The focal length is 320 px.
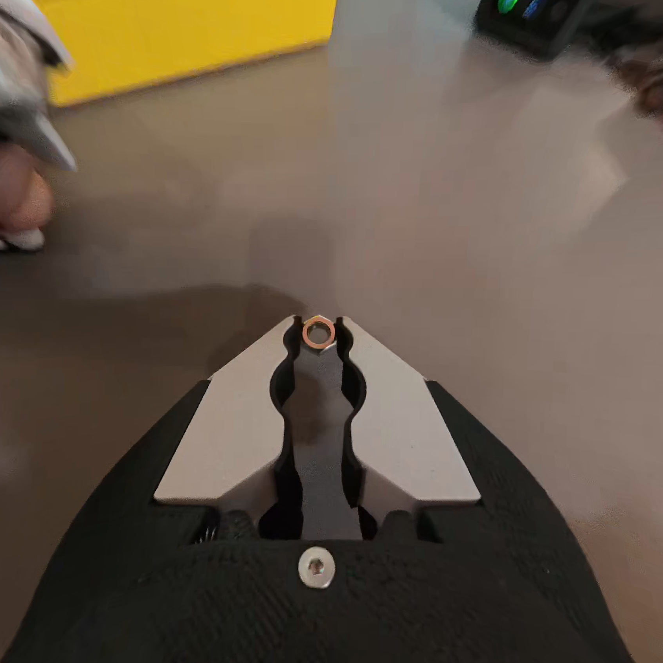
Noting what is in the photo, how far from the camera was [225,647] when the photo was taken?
0.04 m

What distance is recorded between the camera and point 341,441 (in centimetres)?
15.3

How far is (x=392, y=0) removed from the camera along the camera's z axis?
0.29 m

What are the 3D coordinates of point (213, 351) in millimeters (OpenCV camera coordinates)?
(-62, 11, 163)

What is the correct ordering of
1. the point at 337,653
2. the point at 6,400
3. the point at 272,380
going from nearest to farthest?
the point at 337,653, the point at 272,380, the point at 6,400

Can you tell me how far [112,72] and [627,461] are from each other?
371 millimetres

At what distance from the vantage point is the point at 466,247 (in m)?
0.20

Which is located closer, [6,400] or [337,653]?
[337,653]

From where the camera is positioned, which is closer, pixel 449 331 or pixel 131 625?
pixel 131 625

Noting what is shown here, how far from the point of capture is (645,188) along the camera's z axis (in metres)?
0.24

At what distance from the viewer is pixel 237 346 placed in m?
0.17

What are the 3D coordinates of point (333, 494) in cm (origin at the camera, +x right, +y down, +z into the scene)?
(0.1, 7.7, 14.4)

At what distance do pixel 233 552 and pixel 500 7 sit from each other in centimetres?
38.4

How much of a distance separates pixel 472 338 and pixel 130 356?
0.601ft

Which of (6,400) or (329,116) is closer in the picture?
(6,400)

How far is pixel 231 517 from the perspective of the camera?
0.189ft

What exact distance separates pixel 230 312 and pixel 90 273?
80 mm

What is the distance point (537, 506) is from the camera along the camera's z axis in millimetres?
62

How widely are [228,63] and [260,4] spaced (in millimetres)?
40

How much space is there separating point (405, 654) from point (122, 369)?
6.47 inches

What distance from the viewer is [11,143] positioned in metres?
0.12

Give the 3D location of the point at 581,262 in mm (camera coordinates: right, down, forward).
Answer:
(156, -42, 207)

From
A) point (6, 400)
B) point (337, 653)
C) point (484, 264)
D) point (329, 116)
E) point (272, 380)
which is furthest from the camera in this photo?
point (329, 116)
